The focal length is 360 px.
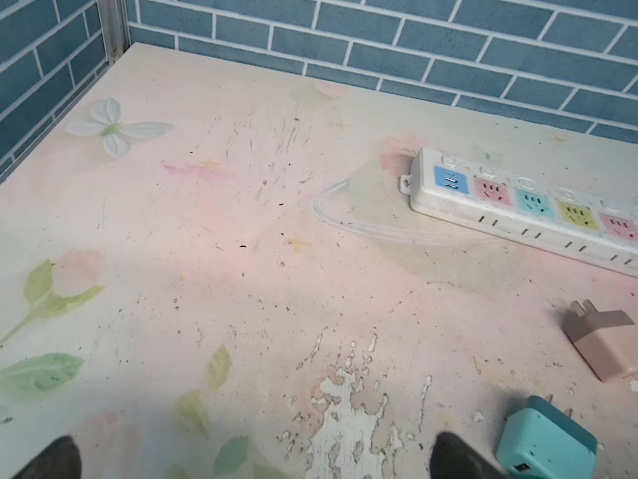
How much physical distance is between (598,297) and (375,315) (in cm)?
22.3

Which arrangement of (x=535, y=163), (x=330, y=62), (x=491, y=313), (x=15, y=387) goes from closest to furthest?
1. (x=15, y=387)
2. (x=491, y=313)
3. (x=535, y=163)
4. (x=330, y=62)

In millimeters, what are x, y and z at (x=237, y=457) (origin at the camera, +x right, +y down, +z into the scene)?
(-51, 124, 214)

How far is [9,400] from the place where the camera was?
195 millimetres

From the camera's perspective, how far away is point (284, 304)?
291mm

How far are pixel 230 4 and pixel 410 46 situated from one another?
10.84 inches

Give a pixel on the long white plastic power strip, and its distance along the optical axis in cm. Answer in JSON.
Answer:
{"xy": [530, 209], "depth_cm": 39.9}

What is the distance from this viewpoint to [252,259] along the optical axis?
1.022ft

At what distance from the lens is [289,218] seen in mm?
354

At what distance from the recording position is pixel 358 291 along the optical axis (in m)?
0.319

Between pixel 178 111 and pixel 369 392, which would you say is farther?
pixel 178 111

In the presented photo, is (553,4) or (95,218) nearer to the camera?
(95,218)

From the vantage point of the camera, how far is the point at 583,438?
0.845 ft

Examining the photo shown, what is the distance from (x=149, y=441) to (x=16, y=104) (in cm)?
39.8

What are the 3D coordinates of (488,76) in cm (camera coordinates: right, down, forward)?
(24.7, -23.1, 59.5)

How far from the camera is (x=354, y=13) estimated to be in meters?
0.527

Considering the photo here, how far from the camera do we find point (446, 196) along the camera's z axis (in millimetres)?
386

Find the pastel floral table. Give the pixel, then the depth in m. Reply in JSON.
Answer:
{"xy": [197, 253], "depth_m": 0.301}

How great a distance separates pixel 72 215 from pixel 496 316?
0.383 metres
